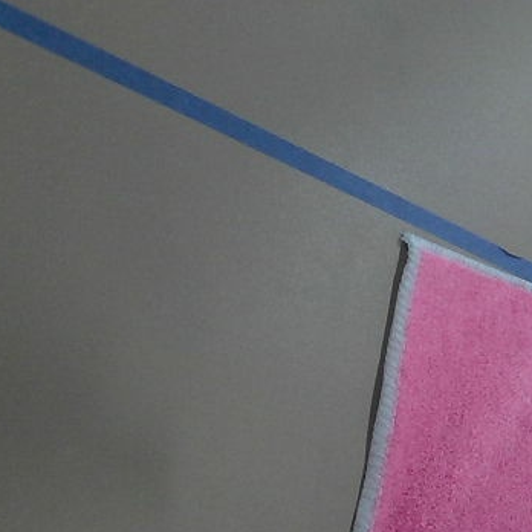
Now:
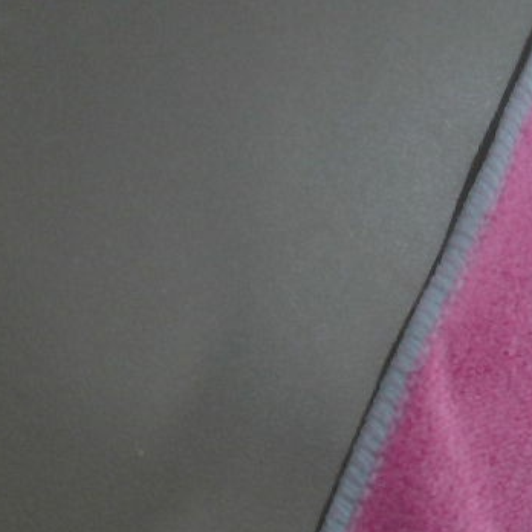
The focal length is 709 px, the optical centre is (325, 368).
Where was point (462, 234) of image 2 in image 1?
[375, 456]
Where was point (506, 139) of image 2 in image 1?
[390, 382]
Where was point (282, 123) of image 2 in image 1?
[244, 434]
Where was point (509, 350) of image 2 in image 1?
[422, 524]
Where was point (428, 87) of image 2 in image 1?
[331, 369]
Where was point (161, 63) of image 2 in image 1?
[164, 430]
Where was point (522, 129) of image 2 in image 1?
[399, 369]
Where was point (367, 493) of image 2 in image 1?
out of view
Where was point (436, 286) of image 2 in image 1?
[365, 497]
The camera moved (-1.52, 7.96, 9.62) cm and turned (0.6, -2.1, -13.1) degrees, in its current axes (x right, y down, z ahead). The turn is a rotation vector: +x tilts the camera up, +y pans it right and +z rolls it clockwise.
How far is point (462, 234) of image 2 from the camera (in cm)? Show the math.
In image 1: (375, 456)
Lens distortion: small
Without the rotation = (375, 456) rotated by (-0.6, 2.1, 13.1) degrees = (379, 476)
Parallax in y = 476 − 234 = 242 px
Pixels from centre = 476 − 368 = 108 px
Depth = (focal length × move down − pixels from centre × move ahead) / parallax = (709 × 7.96 − 108 × 9.62) / 242 = (5643.64 − 1038.96) / 242 = 4604.68 / 242 = 19.0 cm
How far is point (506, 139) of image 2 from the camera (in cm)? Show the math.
In image 1: (390, 382)
Lens distortion: small
Without the rotation = (390, 382) rotated by (-0.6, 2.1, 13.1) degrees = (410, 407)
Parallax in y = 407 − 139 = 268 px
Pixels from centre = 407 − 368 = 39 px
Depth = (focal length × move down − pixels from centre × move ahead) / parallax = (709 × 7.96 − 39 × 9.62) / 268 = (5643.64 − 375.18) / 268 = 5268.46 / 268 = 19.7 cm
